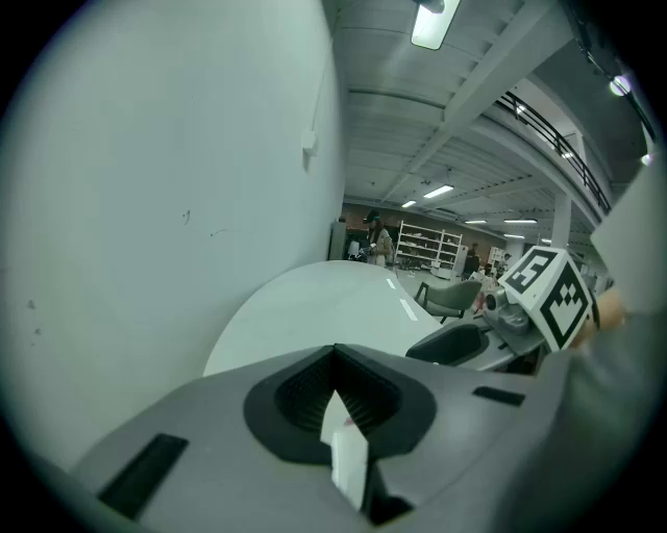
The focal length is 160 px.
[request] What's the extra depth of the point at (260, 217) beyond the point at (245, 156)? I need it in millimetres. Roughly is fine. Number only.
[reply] 122
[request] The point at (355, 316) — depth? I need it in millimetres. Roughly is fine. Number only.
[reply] 405
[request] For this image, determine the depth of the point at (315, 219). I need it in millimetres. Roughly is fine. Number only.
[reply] 1013
